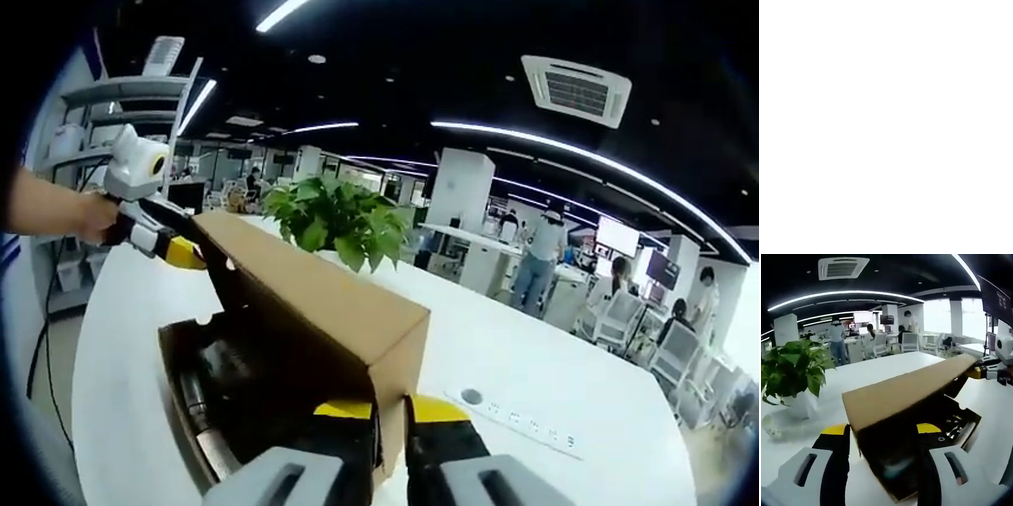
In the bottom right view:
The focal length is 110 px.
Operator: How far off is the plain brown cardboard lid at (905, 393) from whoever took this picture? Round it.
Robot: Its depth is about 10 centimeters.
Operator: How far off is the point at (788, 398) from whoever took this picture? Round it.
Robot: Its depth is about 26 centimeters.
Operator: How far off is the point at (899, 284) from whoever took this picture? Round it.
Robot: Its depth is about 331 centimeters.
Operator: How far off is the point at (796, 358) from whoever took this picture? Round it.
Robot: Its depth is about 20 centimeters.
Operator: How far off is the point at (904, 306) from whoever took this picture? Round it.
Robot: Its depth is about 575 centimeters.
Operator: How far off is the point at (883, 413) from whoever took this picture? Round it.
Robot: Its depth is about 8 centimeters.
